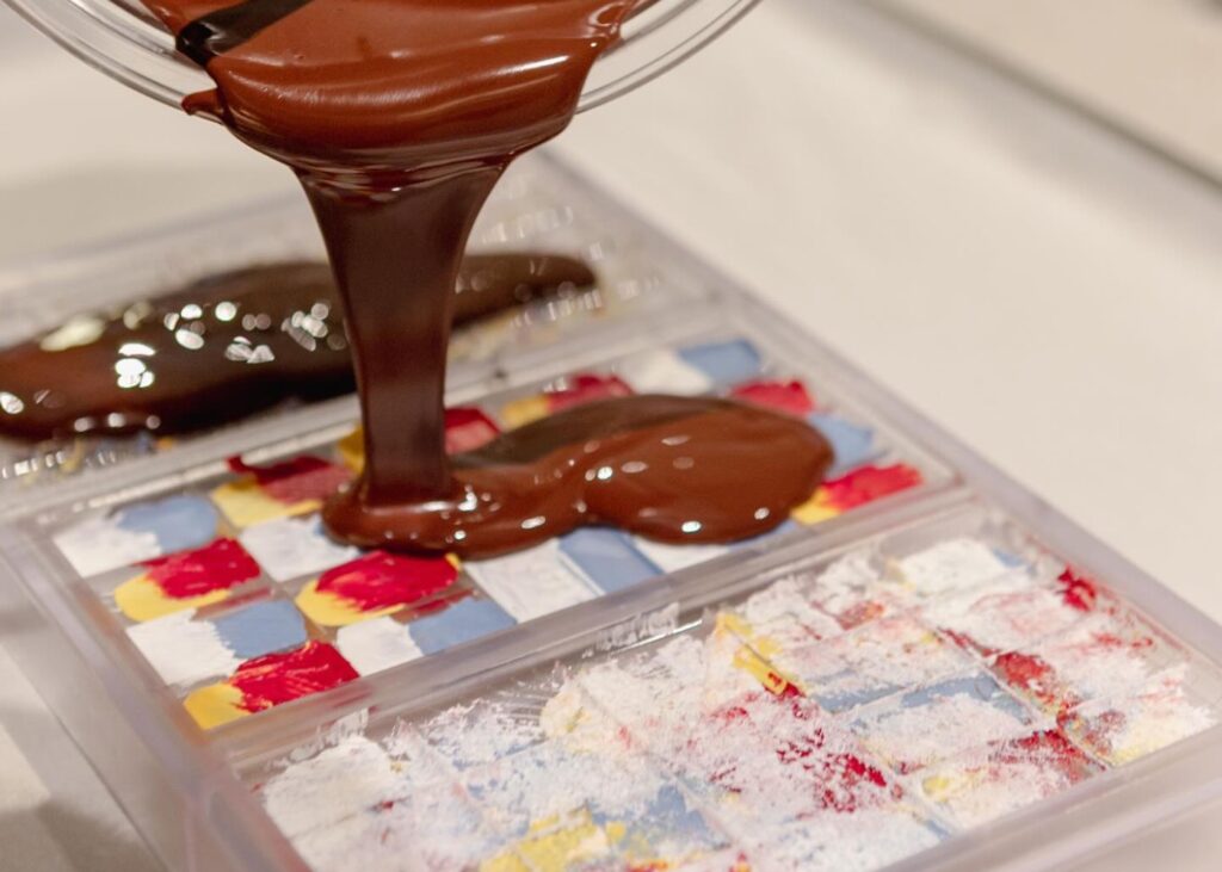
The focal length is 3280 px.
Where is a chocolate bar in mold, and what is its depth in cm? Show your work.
Pixel: (443, 587)
Edges: (112, 612), (882, 428)
Size in the image = sqrt((882 - 112)**2 + (612 - 428)**2) = 792 px
Actual size ~ 13.7 cm
Distance = focal length * actual size / size in the image = 3280 * 13.7 / 792 = 56.7 cm
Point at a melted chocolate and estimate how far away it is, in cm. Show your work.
Pixel: (609, 478)
Edges: (329, 519), (828, 446)
Size in the image = sqrt((828 - 329)**2 + (519 - 446)**2) = 504 px
Actual size ~ 8.9 cm
Distance = focal length * actual size / size in the image = 3280 * 8.9 / 504 = 57.9 cm
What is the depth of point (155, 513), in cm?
58.1
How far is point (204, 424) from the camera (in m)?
0.602
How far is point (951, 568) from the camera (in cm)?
56.8
